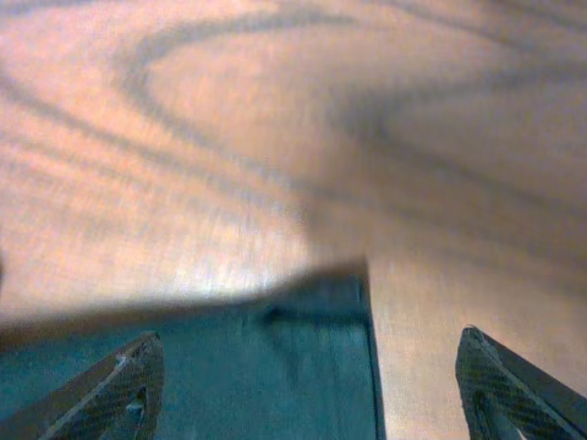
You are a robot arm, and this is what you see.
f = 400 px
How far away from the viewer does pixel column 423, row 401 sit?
6.1 inches

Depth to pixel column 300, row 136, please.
6.5 inches

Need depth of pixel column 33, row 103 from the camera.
7.2 inches

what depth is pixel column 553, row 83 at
6.1 inches

